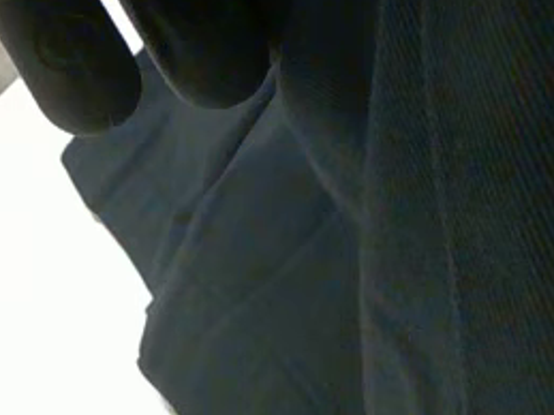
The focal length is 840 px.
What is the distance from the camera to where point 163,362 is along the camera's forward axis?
38.8 centimetres

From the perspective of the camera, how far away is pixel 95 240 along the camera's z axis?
488 millimetres

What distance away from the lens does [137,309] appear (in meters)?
0.43

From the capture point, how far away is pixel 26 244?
51.3 cm

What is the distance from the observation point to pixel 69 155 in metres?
0.54

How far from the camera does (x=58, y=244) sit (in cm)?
49.9

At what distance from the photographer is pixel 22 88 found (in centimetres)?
66.4
